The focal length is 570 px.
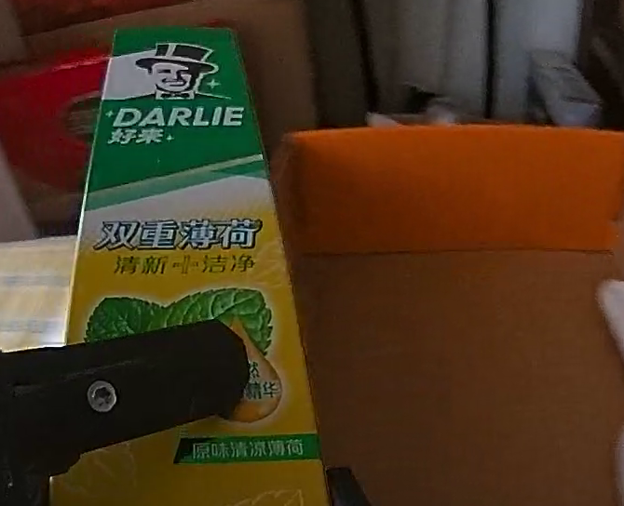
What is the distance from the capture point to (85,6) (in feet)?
2.097

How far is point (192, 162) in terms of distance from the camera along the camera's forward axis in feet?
0.535

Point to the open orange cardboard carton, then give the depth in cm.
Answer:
[465, 190], 36.1 cm

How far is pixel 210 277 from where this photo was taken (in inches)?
5.31

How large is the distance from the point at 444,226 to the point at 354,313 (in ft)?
0.287

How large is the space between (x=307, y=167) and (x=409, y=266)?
0.095 meters

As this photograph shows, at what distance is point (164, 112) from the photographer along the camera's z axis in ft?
0.592

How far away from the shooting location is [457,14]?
966 millimetres

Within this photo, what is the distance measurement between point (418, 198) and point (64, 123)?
48.7 centimetres

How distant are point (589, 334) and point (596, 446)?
0.260 ft

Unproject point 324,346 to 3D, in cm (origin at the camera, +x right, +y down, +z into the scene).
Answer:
(0.8, 5.4, 33.3)

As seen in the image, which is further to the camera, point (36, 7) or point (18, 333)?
point (36, 7)

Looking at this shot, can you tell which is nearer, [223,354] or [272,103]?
[223,354]

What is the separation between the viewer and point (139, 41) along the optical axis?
0.217 meters

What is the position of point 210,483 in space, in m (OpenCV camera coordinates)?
(-0.018, 0.043, 0.100)

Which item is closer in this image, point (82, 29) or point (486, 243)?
point (486, 243)

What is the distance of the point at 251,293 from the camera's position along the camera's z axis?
13.4cm

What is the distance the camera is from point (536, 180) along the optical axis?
0.355 metres
